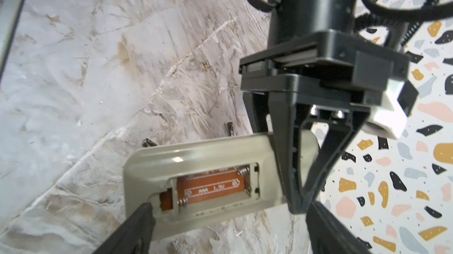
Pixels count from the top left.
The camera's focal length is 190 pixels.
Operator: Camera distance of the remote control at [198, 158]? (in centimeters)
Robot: 11 centimeters
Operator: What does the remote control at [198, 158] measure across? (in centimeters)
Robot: 5 centimeters
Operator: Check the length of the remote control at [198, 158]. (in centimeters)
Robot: 9 centimeters
